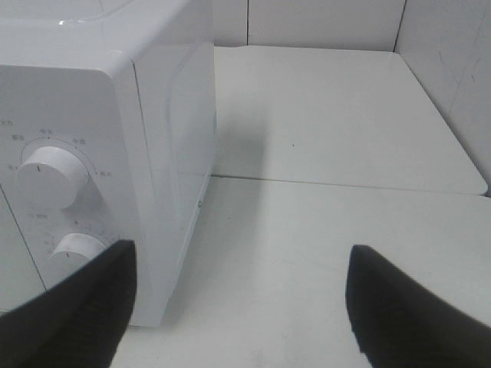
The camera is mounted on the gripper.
Are the gripper and the microwave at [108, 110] aligned to within 4.5 centimeters? Answer yes or no.

No

How much reach is still needed along the approach axis to get level with the microwave?

11.7 centimeters

